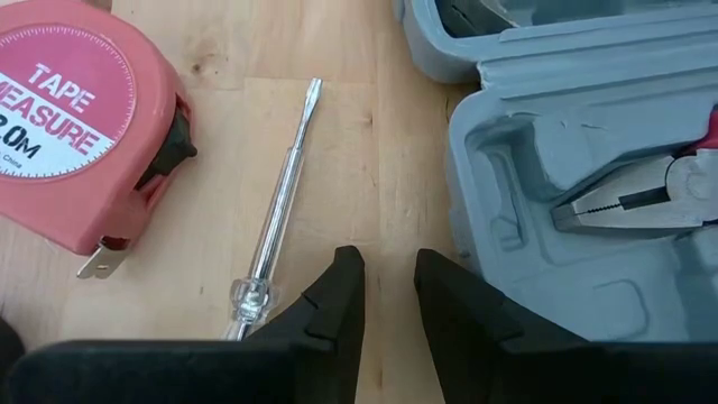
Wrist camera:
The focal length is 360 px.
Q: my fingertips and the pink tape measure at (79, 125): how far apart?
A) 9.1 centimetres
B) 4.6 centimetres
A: A) 9.1 centimetres
